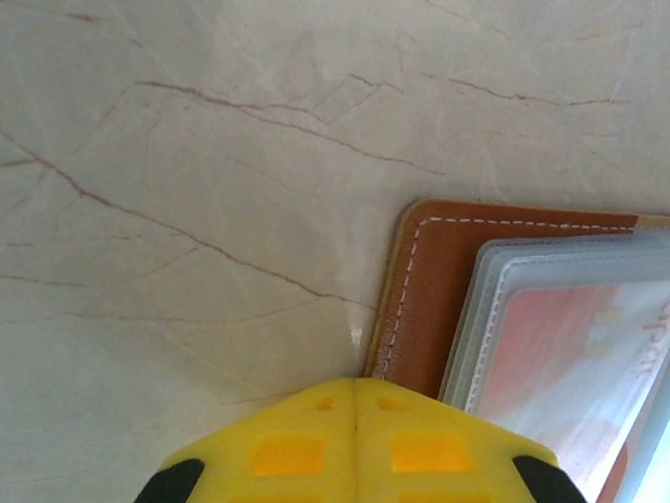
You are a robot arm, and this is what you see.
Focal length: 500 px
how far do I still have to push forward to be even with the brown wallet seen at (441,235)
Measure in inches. 0.3 in
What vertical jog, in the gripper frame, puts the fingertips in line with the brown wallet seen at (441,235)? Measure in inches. Up by 1.3 in
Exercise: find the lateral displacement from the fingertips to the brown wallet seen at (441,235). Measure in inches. Right by 0.6 in
